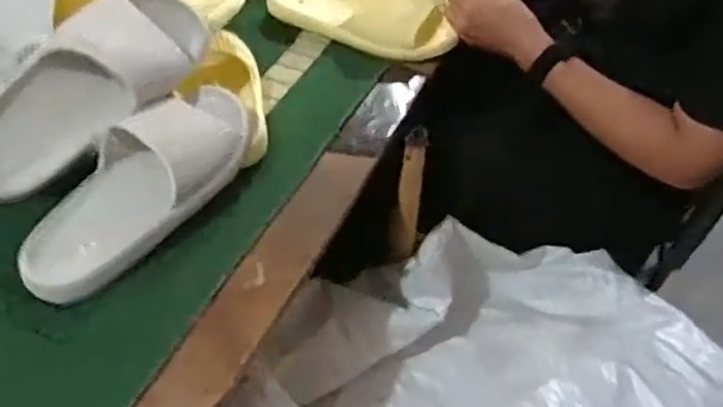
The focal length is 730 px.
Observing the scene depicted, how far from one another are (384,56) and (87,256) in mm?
435

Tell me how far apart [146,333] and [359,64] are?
0.422 metres

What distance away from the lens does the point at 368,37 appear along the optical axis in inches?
35.61

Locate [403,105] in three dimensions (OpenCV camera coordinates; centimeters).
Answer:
(5.1, -11.7, 87.7)

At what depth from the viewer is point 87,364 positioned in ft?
2.044

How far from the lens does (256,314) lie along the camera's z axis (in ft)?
2.076

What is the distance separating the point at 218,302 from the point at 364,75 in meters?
0.374

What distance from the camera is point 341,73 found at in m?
0.887

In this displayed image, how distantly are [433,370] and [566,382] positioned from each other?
0.528 ft

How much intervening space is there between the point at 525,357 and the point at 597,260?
19.3cm

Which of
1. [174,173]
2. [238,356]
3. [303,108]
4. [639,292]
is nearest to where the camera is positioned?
[238,356]

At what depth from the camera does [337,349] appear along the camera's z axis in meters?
0.816

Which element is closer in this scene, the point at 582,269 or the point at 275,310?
the point at 275,310

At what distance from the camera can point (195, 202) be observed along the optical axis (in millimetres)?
685

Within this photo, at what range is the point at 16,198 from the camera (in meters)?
0.685

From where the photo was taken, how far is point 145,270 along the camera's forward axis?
26.55 inches

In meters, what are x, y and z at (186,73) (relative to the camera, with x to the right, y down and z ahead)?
(-0.188, -0.140, 0.808)

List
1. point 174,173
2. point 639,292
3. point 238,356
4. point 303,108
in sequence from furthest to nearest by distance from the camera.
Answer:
point 639,292
point 303,108
point 174,173
point 238,356

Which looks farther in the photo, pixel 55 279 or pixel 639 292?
pixel 639 292

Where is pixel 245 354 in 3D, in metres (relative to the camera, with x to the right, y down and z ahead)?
(-0.094, 0.123, 0.602)

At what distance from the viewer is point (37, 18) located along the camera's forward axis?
0.789 m

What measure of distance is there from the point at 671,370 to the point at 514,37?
1.465 feet

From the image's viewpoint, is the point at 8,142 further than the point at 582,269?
No
